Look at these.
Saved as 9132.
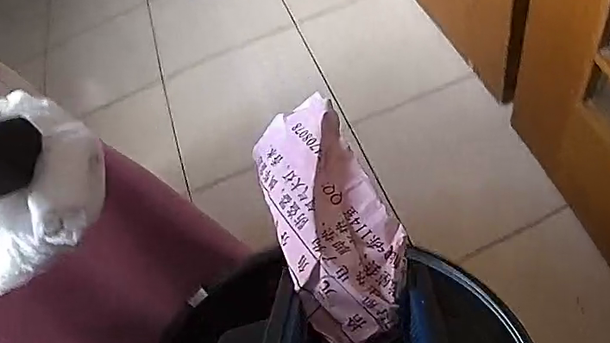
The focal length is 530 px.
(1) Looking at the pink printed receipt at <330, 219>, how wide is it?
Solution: Around 26 mm across.
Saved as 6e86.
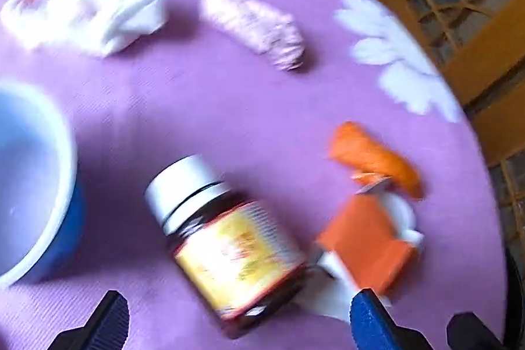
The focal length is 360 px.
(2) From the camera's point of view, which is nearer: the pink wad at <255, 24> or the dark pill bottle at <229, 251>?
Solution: The dark pill bottle is nearer.
